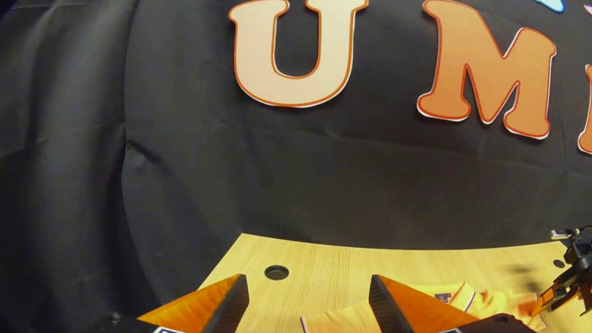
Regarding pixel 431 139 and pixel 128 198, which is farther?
pixel 128 198

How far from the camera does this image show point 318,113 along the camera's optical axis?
1.683ft

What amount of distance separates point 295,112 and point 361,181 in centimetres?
23.3

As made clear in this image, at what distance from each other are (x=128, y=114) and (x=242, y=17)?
1.283 ft

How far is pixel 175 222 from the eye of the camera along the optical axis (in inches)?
23.61

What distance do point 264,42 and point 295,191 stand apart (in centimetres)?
41.3

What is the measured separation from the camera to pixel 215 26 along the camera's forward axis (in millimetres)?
476

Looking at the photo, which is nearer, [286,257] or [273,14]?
[273,14]

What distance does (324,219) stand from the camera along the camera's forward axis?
606 mm

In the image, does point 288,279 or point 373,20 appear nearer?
point 373,20

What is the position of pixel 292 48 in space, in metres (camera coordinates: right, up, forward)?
(-0.011, 0.297, 0.481)

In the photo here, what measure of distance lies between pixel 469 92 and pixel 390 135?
0.685 ft

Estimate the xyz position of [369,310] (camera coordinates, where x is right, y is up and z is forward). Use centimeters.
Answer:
(13.9, -31.8, 38.0)

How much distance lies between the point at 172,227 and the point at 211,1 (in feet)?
2.271

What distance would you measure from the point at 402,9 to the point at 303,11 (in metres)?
0.216

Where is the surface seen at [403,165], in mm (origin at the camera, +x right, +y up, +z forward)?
(239, 4, 504)

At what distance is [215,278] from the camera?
0.476 m

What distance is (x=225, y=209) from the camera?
610 mm

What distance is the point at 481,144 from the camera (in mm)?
409

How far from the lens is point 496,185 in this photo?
1.390 ft

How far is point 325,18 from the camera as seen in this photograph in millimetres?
432
